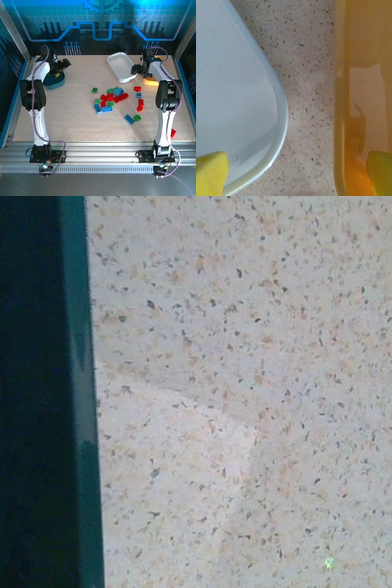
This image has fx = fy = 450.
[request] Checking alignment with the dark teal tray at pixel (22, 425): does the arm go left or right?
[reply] Left
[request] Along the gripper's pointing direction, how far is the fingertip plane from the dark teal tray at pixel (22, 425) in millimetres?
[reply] 37 millimetres
